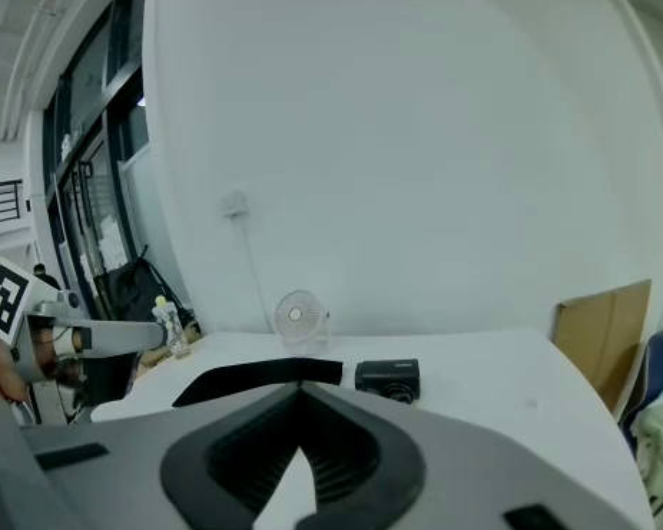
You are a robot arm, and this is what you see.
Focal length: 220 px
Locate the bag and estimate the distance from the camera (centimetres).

x=258, y=378, 42.9 centimetres

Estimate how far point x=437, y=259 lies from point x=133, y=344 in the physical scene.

69.5 centimetres

